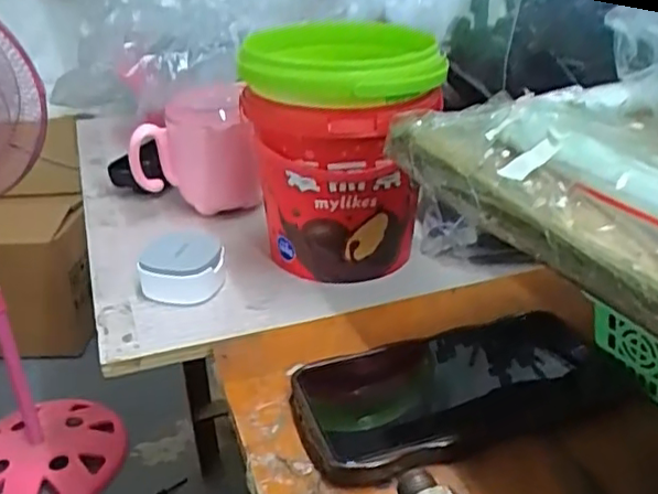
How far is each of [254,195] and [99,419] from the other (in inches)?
38.07

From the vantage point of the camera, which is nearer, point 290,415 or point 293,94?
point 290,415

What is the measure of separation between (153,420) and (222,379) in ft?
4.03

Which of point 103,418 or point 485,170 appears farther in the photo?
point 103,418

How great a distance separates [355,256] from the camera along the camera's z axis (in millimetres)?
457

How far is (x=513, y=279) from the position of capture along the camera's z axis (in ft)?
1.50

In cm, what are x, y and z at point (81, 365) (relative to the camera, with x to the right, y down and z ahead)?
(-58.3, 27.8, 158.2)

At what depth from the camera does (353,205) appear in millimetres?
433

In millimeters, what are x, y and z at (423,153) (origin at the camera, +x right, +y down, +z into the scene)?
(45, -44, 319)

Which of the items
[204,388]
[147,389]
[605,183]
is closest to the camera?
[605,183]

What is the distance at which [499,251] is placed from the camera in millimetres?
494

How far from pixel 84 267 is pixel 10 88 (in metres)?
0.55

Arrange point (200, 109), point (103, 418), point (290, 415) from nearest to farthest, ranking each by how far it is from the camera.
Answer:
1. point (290, 415)
2. point (200, 109)
3. point (103, 418)

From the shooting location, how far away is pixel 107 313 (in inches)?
17.19

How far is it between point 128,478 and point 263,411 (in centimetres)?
99.7

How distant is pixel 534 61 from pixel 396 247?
15.0cm

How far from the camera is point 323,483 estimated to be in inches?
12.31

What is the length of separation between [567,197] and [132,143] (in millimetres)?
358

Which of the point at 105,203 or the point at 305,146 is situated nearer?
the point at 305,146

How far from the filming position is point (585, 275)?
9.16 inches

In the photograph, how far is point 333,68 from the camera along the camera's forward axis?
39.0 centimetres

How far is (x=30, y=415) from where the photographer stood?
130.2cm

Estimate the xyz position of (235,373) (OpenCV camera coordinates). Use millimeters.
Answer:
(-53, 71, 380)
